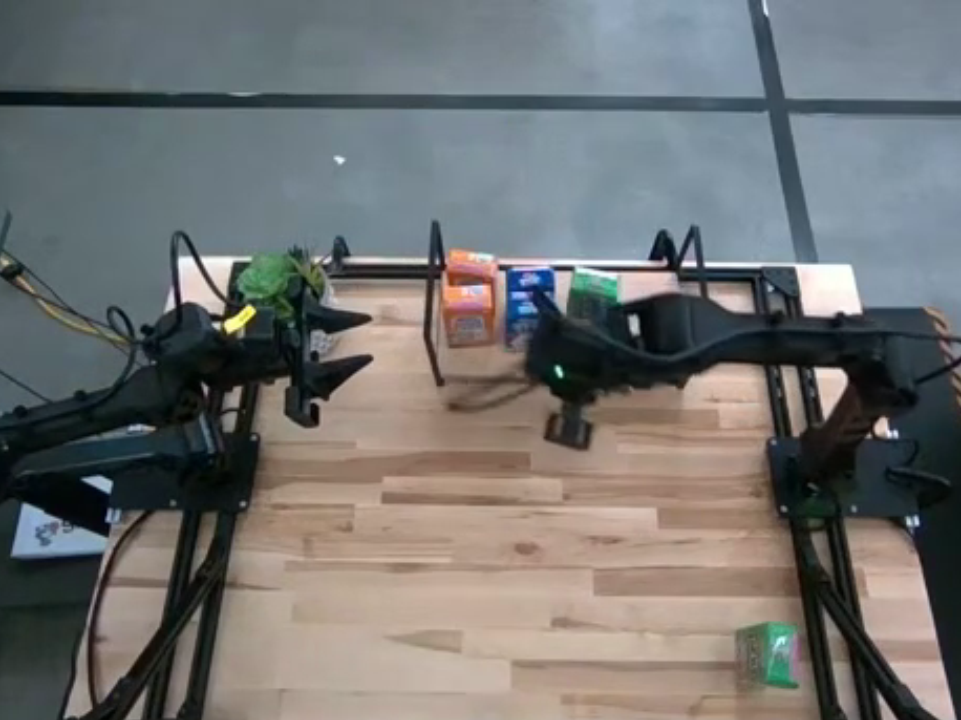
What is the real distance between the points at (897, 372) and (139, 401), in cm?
82.3
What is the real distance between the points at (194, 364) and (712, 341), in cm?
54.3
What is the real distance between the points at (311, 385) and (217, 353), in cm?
11.0
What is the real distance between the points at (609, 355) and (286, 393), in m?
0.359
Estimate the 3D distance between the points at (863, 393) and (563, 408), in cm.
30.6
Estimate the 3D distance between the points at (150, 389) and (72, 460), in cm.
15.4
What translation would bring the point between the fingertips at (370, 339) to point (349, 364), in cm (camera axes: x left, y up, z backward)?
2.1, -3.0, 1.8
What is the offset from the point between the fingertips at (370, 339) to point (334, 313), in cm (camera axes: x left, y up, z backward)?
4.4, 3.0, -0.8
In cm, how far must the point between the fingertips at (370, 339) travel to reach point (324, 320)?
6.2
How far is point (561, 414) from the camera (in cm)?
74.8
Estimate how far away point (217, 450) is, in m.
0.921
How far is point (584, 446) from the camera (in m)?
0.757
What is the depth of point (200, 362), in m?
0.733
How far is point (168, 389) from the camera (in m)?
0.781
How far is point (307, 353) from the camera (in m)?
0.790
